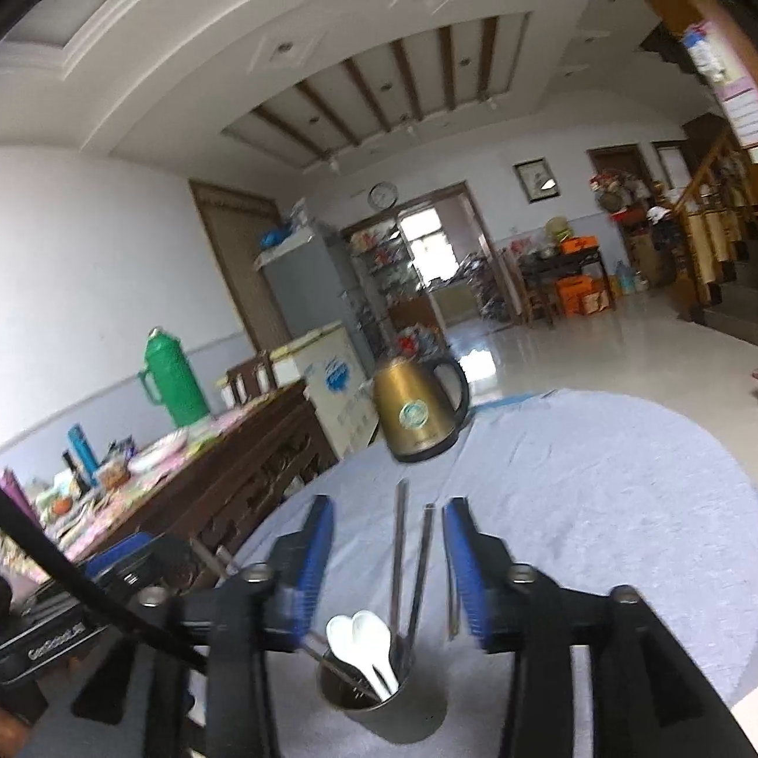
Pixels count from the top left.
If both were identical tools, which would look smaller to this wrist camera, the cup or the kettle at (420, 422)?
the kettle
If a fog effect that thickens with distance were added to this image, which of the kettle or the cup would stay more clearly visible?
the cup
